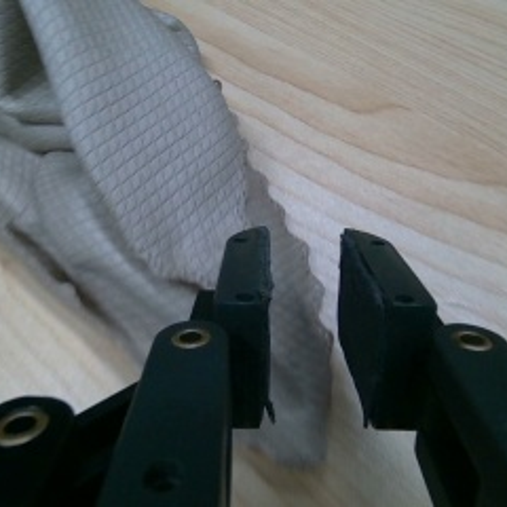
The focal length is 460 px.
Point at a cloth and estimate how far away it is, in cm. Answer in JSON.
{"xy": [123, 208], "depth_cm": 11.4}
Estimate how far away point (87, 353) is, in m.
0.125
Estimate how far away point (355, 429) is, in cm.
11.3
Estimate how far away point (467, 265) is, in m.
0.132
